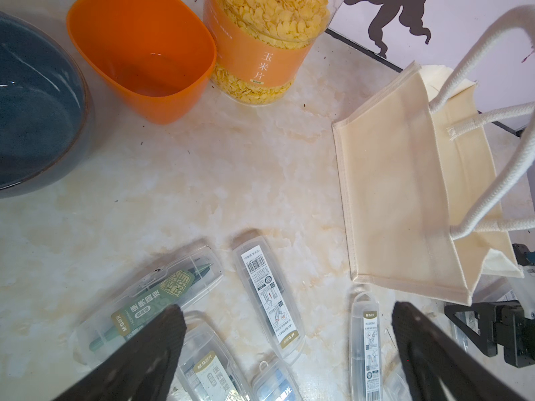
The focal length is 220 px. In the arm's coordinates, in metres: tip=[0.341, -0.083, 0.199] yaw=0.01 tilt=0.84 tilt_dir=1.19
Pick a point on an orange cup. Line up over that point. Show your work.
Orange cup: pixel (146, 43)
Going straight down, the gripper lands at: (222, 283)
Error right in the image ~ -0.111 m
Error up in the image ~ 0.256 m
Image right, in the arm's axes = (cos(yaw), sin(yaw)) = (cos(0.01), sin(0.01)) = (1.000, 0.010)
Image up, in the arm's axes = (-sin(yaw), cos(yaw)) = (-0.010, 1.000)
Move = error right * image right + error up * image up = -0.111 * (1.000, 0.010) + 0.256 * (-0.010, 1.000) = (-0.114, 0.255) m
Target = tip + move = (0.341, -0.083) + (-0.114, 0.255) = (0.227, 0.172) m
Distance to move = sqrt((-0.114)**2 + 0.255**2) = 0.279 m
Lined up to begin with (within 0.02 m)? 0.279 >= 0.02, so no
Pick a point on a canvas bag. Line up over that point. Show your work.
Canvas bag: pixel (420, 184)
Going straight down, the gripper lands at: (222, 283)
Error right in the image ~ 0.186 m
Error up in the image ~ 0.098 m
Image right, in the arm's axes = (cos(yaw), sin(yaw)) = (cos(0.01), sin(0.01)) = (1.000, 0.010)
Image up, in the arm's axes = (-sin(yaw), cos(yaw)) = (-0.010, 1.000)
Move = error right * image right + error up * image up = 0.186 * (1.000, 0.010) + 0.098 * (-0.010, 1.000) = (0.185, 0.100) m
Target = tip + move = (0.341, -0.083) + (0.185, 0.100) = (0.526, 0.017) m
Distance to move = sqrt(0.185**2 + 0.100**2) = 0.210 m
Lined up to begin with (within 0.02 m)? 0.210 >= 0.02, so no
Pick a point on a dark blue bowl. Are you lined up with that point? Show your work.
Dark blue bowl: pixel (28, 109)
Going straight down, the gripper lands at: (222, 283)
Error right in the image ~ -0.198 m
Error up in the image ~ 0.155 m
Image right, in the arm's axes = (cos(yaw), sin(yaw)) = (cos(0.01), sin(0.01)) = (1.000, 0.010)
Image up, in the arm's axes = (-sin(yaw), cos(yaw)) = (-0.010, 1.000)
Move = error right * image right + error up * image up = -0.198 * (1.000, 0.010) + 0.155 * (-0.010, 1.000) = (-0.200, 0.153) m
Target = tip + move = (0.341, -0.083) + (-0.200, 0.153) = (0.141, 0.070) m
Distance to move = sqrt((-0.200)**2 + 0.153**2) = 0.252 m
Lined up (within 0.02 m)? 0.252 >= 0.02, so no
